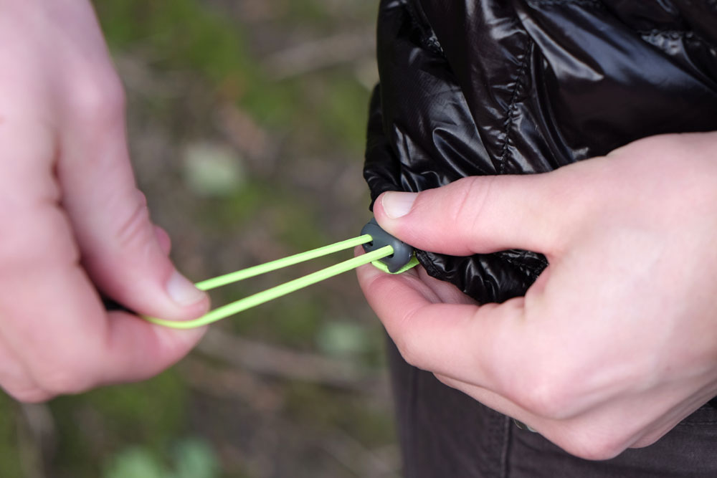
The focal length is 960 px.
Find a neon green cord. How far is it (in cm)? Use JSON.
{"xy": [278, 288], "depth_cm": 28.8}
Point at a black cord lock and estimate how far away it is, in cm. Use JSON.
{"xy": [385, 241], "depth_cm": 30.6}
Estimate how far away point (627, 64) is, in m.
0.260
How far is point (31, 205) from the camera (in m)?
0.237
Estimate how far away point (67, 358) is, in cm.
25.1
